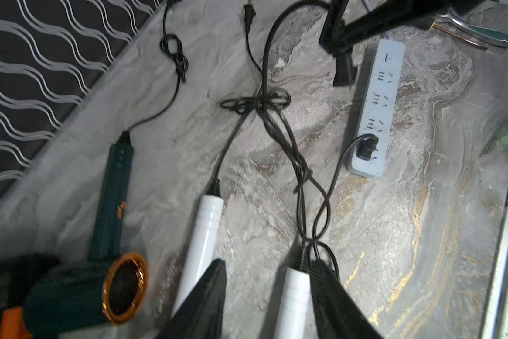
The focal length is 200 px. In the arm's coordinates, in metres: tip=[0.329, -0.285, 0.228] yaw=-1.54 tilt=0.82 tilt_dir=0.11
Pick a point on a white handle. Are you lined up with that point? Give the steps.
White handle: at (288, 334)
Going straight down, the gripper lands at: (281, 247)
Gap right in the picture ≈ 0.007 m
Gap up in the picture ≈ -0.088 m
Picture right, in the arm's axes = (cos(yaw), sin(yaw)) = (cos(-1.54), sin(-1.54)) = (0.031, -1.000)
Picture up, in the arm's axes = (-sin(yaw), cos(yaw)) = (1.000, 0.031)
Move = gap right × picture right + gap up × picture up = 0.007 × (0.031, -1.000) + (-0.088) × (1.000, 0.031) = (-0.088, -0.010) m
Target = tip + move = (0.329, -0.285) + (-0.088, -0.010) = (0.241, -0.295) m
Distance to move = √((-0.088)² + (-0.010)²) = 0.089 m
Lined up (within 0.02 m)? 0.089 ≥ 0.02, so no
